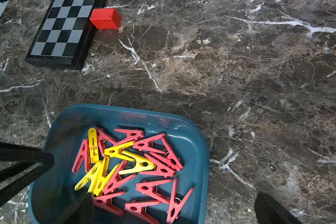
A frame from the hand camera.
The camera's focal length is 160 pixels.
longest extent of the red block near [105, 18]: 69 millimeters
